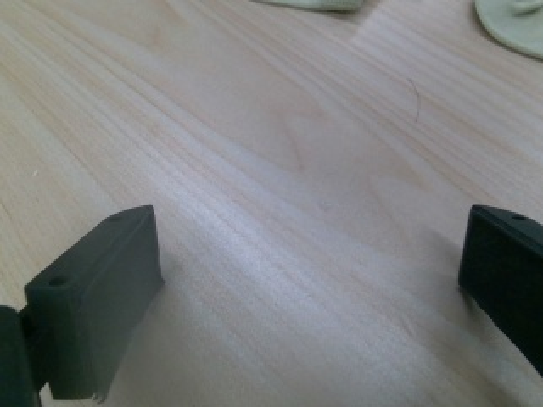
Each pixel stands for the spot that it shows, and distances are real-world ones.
Prompt: How much distance lies between the spot at pixel (97, 39) and the spot at pixel (462, 189), point to point? Use a full sentence.
Response: The 3D distance between the spot at pixel (97, 39) and the spot at pixel (462, 189) comes to 0.146 metres.

Prompt: Estimate how far from the lens the spot at pixel (535, 143) is. Use a full sentence.
Response: The spot at pixel (535, 143) is at a depth of 0.119 metres.

Prompt: Say the depth of the spot at pixel (211, 340). Use a full sentence.
Response: The range from the camera to the spot at pixel (211, 340) is 0.092 metres.

Prompt: How much distance separates the camera from the spot at pixel (379, 155)? Tell me briefly.
Response: The spot at pixel (379, 155) sits 0.118 metres from the camera.

Prompt: What is the depth value of the spot at pixel (462, 189)? Use a full sentence.
Response: Relative to the camera, the spot at pixel (462, 189) sits at a depth of 0.111 metres.

Prompt: From the spot at pixel (211, 340), how far is the spot at pixel (272, 53)? Use a full sentence.
Response: Measured in 3D, the distance from the spot at pixel (211, 340) to the spot at pixel (272, 53) is 0.105 metres.

